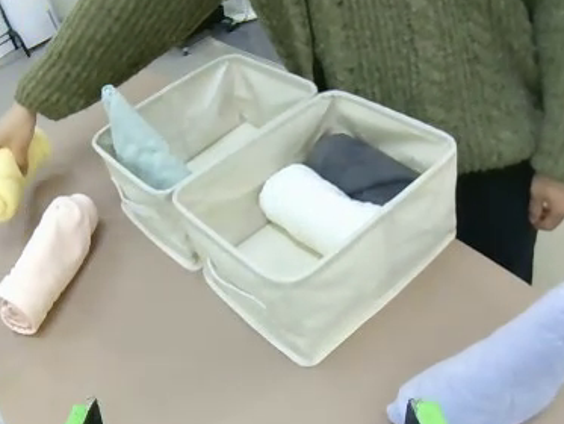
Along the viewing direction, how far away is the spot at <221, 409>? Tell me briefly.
Maybe 23.0 inches.
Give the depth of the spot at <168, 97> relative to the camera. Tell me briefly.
Close to 32.9 inches.
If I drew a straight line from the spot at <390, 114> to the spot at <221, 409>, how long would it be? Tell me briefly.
The distance is about 16.1 inches.
